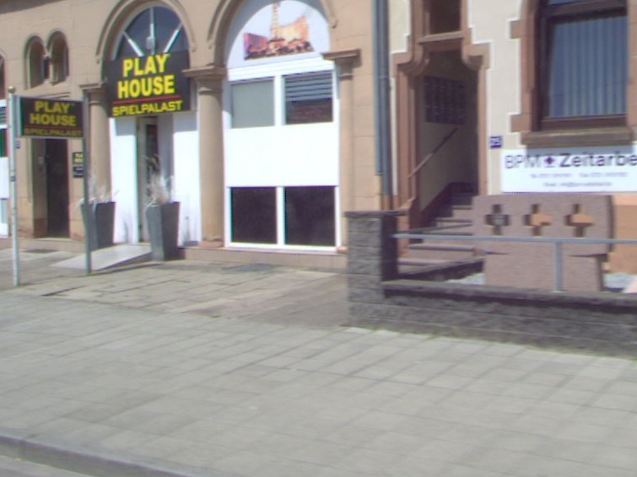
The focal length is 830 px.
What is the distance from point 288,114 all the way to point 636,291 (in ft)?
22.9

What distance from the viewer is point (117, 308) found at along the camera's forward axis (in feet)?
31.6

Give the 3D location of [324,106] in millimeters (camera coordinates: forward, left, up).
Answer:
(12154, -104, 1863)

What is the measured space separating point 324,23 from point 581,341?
7.04 metres

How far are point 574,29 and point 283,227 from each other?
17.1 feet

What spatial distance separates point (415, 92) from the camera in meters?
11.0

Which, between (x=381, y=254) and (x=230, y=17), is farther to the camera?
(x=230, y=17)

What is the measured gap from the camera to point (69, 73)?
16294 millimetres

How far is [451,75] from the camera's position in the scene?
1177 centimetres

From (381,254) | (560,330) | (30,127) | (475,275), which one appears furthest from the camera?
(30,127)

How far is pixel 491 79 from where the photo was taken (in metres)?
10.0

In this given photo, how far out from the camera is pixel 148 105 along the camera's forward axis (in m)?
14.4

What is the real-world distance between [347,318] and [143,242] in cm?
745

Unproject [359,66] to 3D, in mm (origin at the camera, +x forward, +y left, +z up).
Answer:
(11352, -584, 2292)

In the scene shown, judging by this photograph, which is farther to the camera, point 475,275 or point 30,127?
point 30,127

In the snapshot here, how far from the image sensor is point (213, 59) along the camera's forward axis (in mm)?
13264

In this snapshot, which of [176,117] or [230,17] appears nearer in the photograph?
[230,17]

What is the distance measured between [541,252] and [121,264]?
772 cm

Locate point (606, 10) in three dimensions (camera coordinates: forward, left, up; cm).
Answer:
(922, -335, 255)

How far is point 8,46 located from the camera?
668 inches

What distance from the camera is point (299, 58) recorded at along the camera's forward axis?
12289 mm

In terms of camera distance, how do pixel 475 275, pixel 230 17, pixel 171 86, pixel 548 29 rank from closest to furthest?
1. pixel 475 275
2. pixel 548 29
3. pixel 230 17
4. pixel 171 86

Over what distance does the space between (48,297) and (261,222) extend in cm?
353
